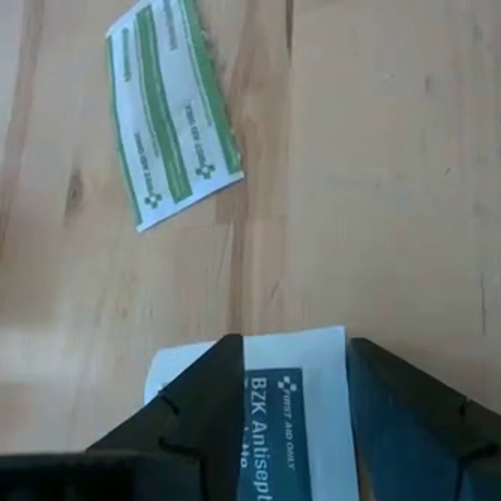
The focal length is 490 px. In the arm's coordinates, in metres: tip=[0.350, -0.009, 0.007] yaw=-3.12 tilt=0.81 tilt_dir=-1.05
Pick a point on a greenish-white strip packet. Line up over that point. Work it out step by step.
Greenish-white strip packet: at (180, 159)
Spot straight below the gripper: (309, 362)
Gap right in the picture ~ -0.039 m
Gap up in the picture ~ 0.066 m
Picture right, in the arm's axes = (cos(yaw), sin(yaw)) = (cos(-3.12), sin(-3.12)) = (-1.000, -0.022)
Picture up, in the arm's axes = (-sin(yaw), cos(yaw)) = (0.022, -1.000)
Move = gap right * picture right + gap up * picture up = -0.039 * (-1.000, -0.022) + 0.066 * (0.022, -1.000) = (0.040, -0.065) m
New position = tip + move = (0.350, -0.009) + (0.040, -0.065) = (0.390, -0.074) m
Length of the move = sqrt(0.040**2 + (-0.065)**2) = 0.076 m
Already lined up (within 0.02 m)? 0.076 >= 0.02, so no
